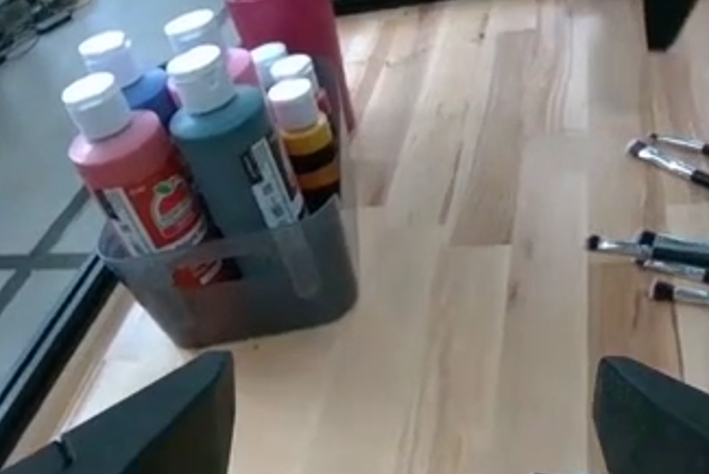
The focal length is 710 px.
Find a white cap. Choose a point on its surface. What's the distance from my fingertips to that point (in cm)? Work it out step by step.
Where the fingertips would meet: pixel (419, 401), depth ≈ 11.0 cm
White cap: pixel (94, 99), depth ≈ 33.8 cm
Ahead = object depth - fingertip depth = 33.8 - 11.0 = 22.8 cm
Right of the fingertips ≈ -13.4 cm
Down from the fingertips ≈ -10.4 cm
Straight-line distance = √(ahead² + right² + down²) = √(22.8² + (-13.4)² + (-10.4)²) = 28.4 cm
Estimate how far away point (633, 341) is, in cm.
35.6
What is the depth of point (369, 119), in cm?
58.6
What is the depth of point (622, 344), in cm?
35.7
